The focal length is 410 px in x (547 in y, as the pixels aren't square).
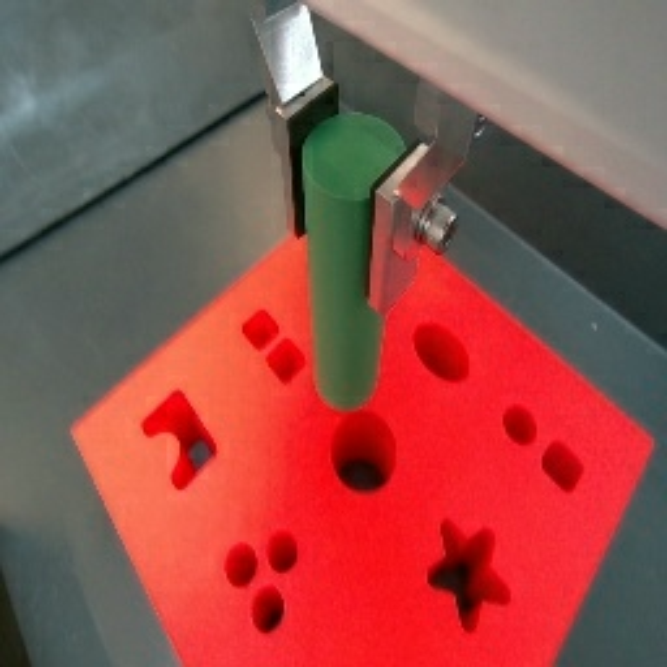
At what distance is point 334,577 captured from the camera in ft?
0.621

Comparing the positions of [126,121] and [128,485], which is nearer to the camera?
[128,485]

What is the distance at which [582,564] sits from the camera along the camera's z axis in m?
0.190

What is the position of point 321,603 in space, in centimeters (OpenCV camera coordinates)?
(-0.2, 9.2, 18.5)

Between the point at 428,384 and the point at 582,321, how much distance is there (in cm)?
16.2

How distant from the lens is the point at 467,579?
0.215m

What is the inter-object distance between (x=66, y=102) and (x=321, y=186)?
1.233 feet

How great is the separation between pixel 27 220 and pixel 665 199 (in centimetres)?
43.8

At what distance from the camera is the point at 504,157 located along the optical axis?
13.33 inches

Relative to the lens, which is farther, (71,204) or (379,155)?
(71,204)

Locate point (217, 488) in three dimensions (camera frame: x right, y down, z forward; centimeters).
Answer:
(-5.6, 6.0, 20.9)

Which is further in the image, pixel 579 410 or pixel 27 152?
pixel 27 152

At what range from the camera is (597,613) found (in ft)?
0.738

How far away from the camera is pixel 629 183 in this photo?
6.4 cm

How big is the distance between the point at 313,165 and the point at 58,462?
25.3 cm

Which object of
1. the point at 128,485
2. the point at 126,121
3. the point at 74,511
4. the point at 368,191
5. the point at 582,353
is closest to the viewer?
the point at 368,191

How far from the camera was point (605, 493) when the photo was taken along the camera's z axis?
20.5 centimetres

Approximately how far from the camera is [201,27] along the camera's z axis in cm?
43.0

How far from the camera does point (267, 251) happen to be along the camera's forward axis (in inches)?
13.89

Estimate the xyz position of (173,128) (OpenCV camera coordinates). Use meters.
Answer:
(-0.157, -0.157, 0.415)

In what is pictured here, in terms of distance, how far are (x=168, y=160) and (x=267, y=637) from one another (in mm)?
357

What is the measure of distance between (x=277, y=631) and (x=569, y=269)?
0.301 metres

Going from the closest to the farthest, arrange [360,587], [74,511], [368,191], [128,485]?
1. [368,191]
2. [360,587]
3. [128,485]
4. [74,511]
